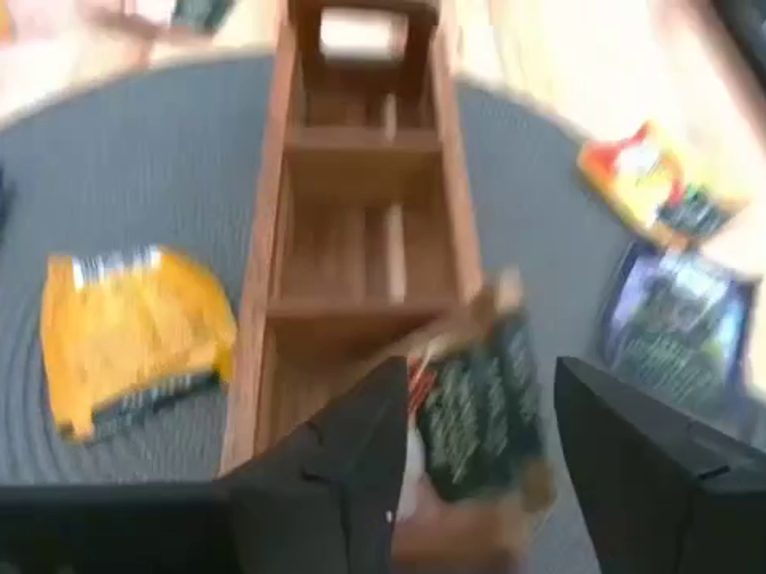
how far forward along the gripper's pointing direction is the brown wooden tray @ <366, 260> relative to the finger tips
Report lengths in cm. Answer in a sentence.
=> The gripper's remaining advance to be level with the brown wooden tray @ <366, 260> is 12.0 centimetres.
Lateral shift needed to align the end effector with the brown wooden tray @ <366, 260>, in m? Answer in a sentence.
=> To line the gripper up with the brown wooden tray @ <366, 260>, it needs to move 0.042 metres left.
